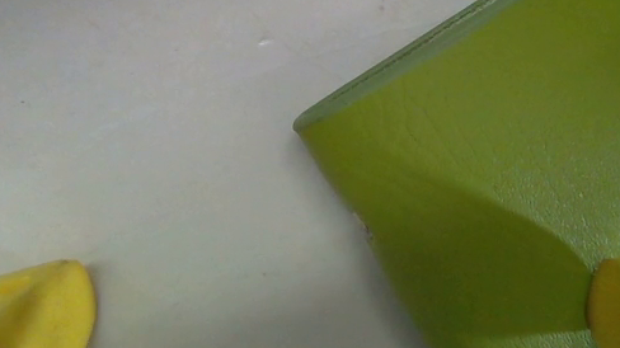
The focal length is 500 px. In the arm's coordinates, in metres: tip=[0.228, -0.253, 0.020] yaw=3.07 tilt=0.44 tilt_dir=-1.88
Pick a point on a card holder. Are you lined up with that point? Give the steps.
Card holder: at (535, 151)
Going straight down, the gripper lands at: (337, 273)
Error right in the picture ≈ 0.033 m
Error up in the picture ≈ 0.025 m
Picture right, in the arm's axes = (cos(yaw), sin(yaw)) = (cos(3.07), sin(3.07)) = (-0.997, 0.072)
Picture up, in the arm's axes = (-sin(yaw), cos(yaw)) = (-0.072, -0.997)
Move = error right * picture right + error up * picture up = 0.033 * (-0.997, 0.072) + 0.025 * (-0.072, -0.997) = (-0.035, -0.023) m
Target = tip + move = (0.228, -0.253) + (-0.035, -0.023) = (0.193, -0.276) m
Distance to move = sqrt((-0.035)^2 + (-0.023)^2) = 0.042 m
Lined up (within 0.02 m)? 0.042 >= 0.02, so no
